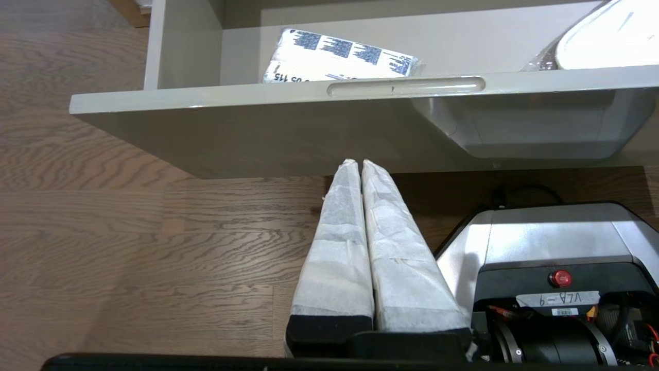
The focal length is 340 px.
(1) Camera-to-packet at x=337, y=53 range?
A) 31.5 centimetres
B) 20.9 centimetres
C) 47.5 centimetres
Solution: C
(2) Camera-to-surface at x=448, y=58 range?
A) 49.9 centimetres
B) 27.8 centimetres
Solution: A
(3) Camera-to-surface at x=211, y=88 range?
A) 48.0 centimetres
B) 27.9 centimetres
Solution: B
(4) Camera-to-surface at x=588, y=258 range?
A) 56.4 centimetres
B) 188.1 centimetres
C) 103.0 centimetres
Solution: A
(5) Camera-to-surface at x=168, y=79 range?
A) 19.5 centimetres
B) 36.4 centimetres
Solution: B
